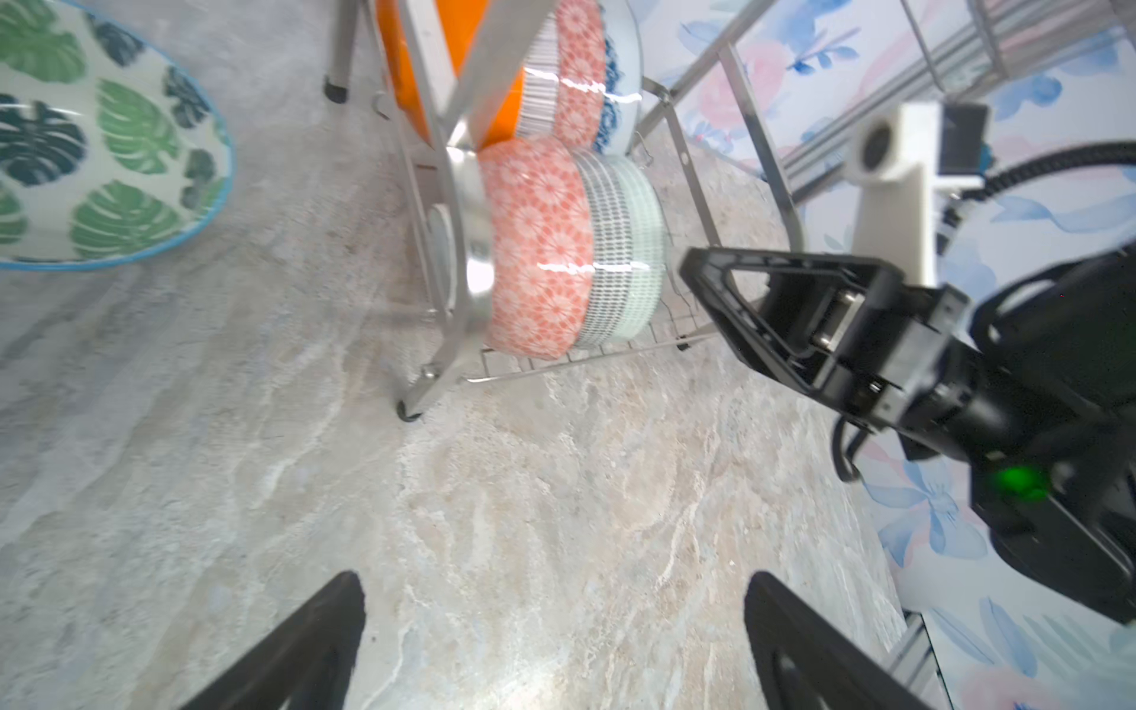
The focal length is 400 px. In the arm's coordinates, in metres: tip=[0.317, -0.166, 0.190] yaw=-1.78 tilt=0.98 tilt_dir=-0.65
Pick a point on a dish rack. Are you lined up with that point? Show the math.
Dish rack: at (471, 258)
Where the gripper would land, going straight down: (389, 558)
Error right in the picture ≈ -0.017 m, after correcting for the viewing angle (in raw pixels, the point is right of the landing spot)
Error up in the picture ≈ 0.103 m
Picture right, in the arm's axes = (cos(yaw), sin(yaw)) = (cos(-1.78), sin(-1.78)) = (-0.208, -0.978)
Picture up, in the arm's axes = (-sin(yaw), cos(yaw)) = (0.978, -0.208)
Move = error right × picture right + error up × picture up = -0.017 × (-0.208, -0.978) + 0.103 × (0.978, -0.208) = (0.104, -0.005) m
Target = tip + move = (0.317, -0.166) + (0.104, -0.005) = (0.421, -0.171) m
Distance to move = √(0.104² + (-0.005)²) = 0.104 m
Lined up (within 0.02 m)? 0.104 ≥ 0.02, so no
